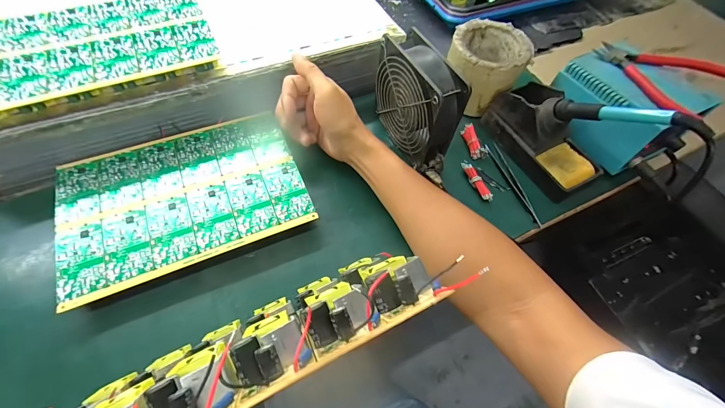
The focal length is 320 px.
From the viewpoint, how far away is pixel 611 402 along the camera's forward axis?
0.619ft

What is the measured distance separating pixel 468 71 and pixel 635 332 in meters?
0.859

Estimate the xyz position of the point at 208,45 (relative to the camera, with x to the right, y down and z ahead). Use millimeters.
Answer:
(-169, -174, 356)

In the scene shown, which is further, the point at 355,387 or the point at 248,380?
the point at 355,387

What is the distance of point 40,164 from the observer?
0.360m

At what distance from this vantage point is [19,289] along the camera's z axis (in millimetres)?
316

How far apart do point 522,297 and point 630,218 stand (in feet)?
3.873

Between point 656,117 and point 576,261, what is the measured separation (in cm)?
77.0

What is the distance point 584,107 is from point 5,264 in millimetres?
624

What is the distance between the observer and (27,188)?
1.227 ft

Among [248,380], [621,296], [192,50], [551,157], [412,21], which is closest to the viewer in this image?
[248,380]

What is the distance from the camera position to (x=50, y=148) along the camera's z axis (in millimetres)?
348

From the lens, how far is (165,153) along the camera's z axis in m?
0.378

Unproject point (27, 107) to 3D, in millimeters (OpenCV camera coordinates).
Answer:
(-327, -94, 315)

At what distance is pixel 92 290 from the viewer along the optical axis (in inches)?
11.66

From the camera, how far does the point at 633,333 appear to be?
82.9 centimetres

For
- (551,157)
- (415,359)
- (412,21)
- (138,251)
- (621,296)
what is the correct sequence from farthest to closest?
1. (415,359)
2. (621,296)
3. (412,21)
4. (551,157)
5. (138,251)

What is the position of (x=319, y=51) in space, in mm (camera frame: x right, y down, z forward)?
(-54, -190, 403)

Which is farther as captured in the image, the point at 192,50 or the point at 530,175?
the point at 530,175

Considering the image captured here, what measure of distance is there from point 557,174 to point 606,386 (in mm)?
263

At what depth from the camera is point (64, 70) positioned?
1.063ft

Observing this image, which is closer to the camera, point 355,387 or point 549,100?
point 549,100

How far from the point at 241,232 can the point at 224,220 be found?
2.5 centimetres
